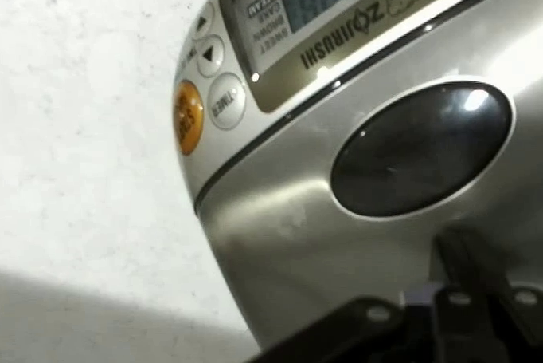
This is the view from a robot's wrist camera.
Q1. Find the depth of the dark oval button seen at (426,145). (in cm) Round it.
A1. 17 cm.

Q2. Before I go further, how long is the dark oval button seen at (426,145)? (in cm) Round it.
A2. Probably 6 cm.

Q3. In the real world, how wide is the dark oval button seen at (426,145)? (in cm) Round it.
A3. Somewhere near 3 cm.

